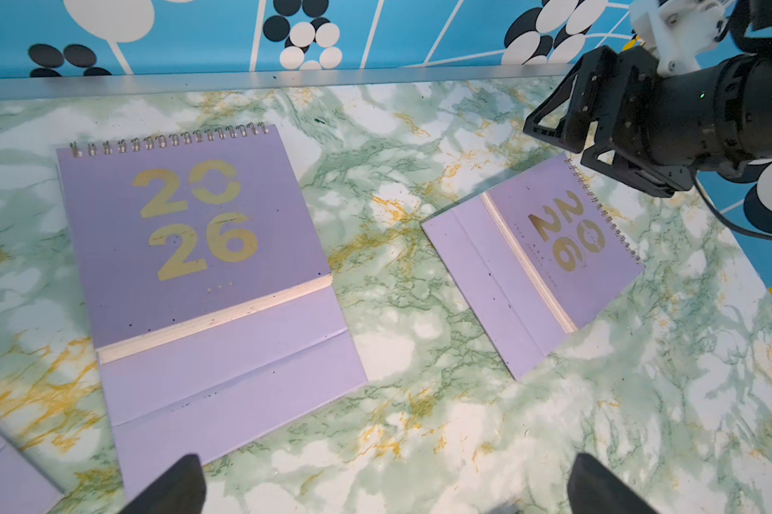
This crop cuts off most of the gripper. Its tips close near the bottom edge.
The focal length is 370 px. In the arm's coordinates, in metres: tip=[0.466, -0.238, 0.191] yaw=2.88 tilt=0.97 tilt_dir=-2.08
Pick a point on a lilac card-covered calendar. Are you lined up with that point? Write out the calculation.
Lilac card-covered calendar: pixel (541, 261)
Where the gripper would land, going straight down: (290, 464)
Offset right in the picture ≈ 0.230 m
Offset up in the picture ≈ 0.169 m
Picture right, in the arm's axes = (cos(yaw), sin(yaw)) = (cos(2.88), sin(2.88)) = (-0.966, 0.259)
Picture up, in the arm's axes = (-sin(yaw), cos(yaw)) = (-0.259, -0.966)
Move = offset right * picture right + offset up * picture up = 0.230 * (-0.966, 0.259) + 0.169 * (-0.259, -0.966) = (-0.266, -0.104) m
Goal = tip + move = (0.466, -0.238) + (-0.266, -0.104) = (0.200, -0.342) m
Distance to move = sqrt((-0.266)^2 + (-0.104)^2) = 0.286 m
Lined up (within 0.02 m)? 0.286 >= 0.02, so no
